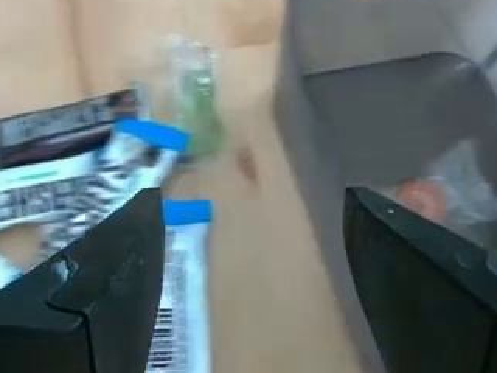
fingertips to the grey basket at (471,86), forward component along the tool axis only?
About 166 mm.

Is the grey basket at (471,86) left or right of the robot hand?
Easy: right.

